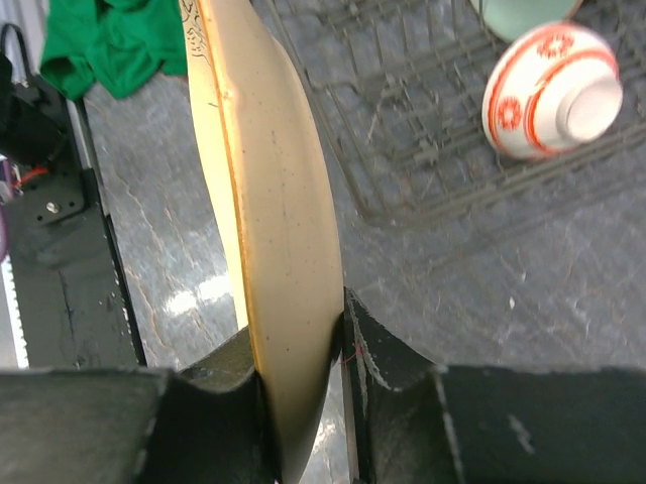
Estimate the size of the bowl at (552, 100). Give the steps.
Real size: about 10.1 cm
Edge pixels: (529, 32), (568, 150)
Apparent size = sqrt((568 - 529)^2 + (150 - 32)^2) = 124 px
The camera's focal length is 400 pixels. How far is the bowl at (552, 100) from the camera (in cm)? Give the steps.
Distance = focal length * real size / apparent size = 400 * 10.1 / 124 = 32.6 cm
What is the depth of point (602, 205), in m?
0.368
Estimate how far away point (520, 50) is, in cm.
31.1
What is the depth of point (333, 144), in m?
0.418
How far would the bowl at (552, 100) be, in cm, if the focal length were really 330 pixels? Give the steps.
Distance = focal length * real size / apparent size = 330 * 10.1 / 124 = 26.9 cm
